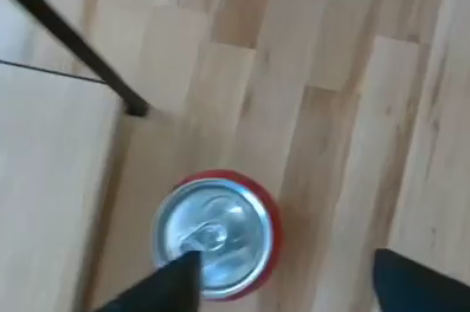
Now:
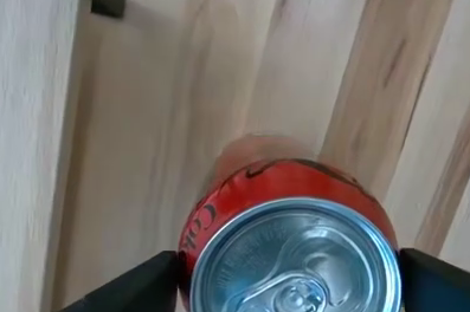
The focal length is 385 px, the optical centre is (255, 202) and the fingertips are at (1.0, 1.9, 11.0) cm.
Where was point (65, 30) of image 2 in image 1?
[107, 125]
